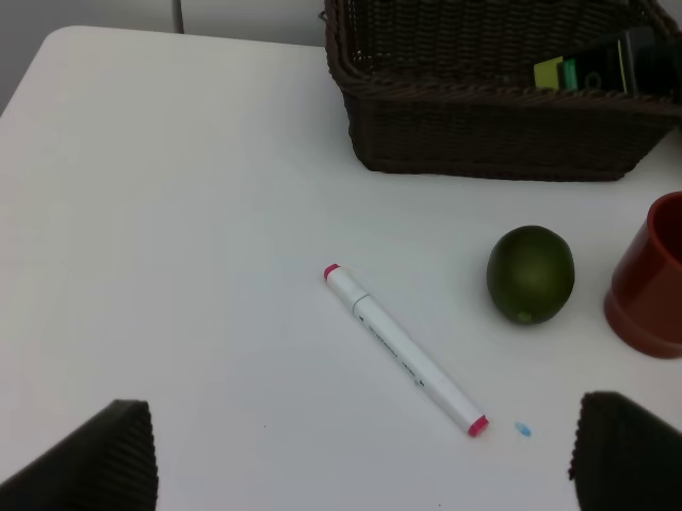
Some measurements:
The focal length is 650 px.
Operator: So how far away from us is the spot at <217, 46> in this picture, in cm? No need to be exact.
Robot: 66 cm.
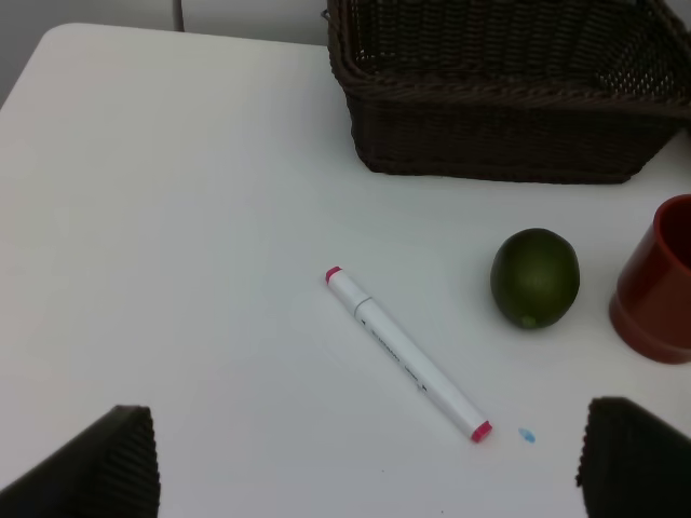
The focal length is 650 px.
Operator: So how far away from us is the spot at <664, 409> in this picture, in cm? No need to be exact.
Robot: 45 cm.
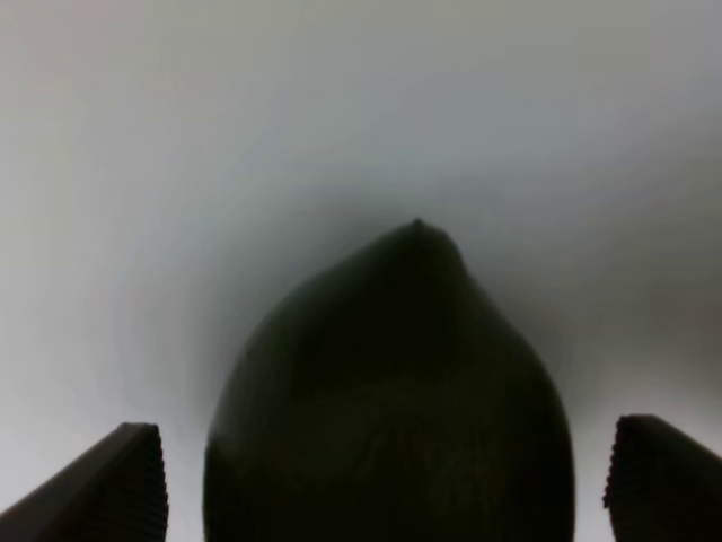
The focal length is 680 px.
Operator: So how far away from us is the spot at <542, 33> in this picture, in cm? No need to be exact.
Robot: 13 cm.
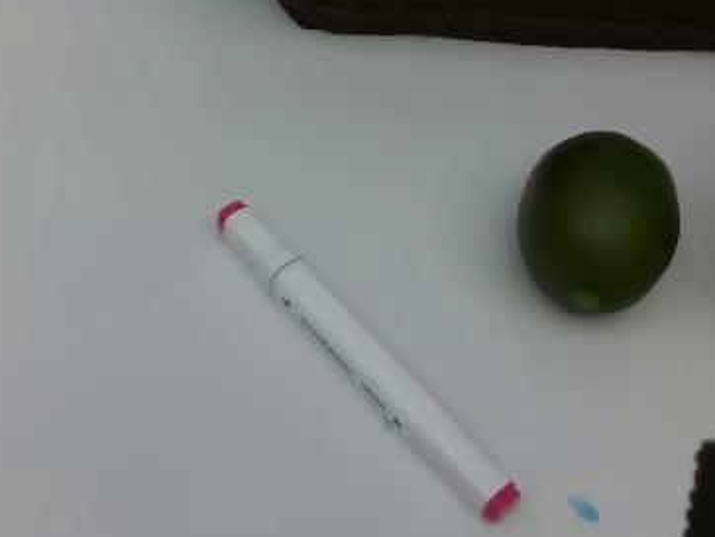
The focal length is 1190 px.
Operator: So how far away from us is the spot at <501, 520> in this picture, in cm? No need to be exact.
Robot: 44 cm.
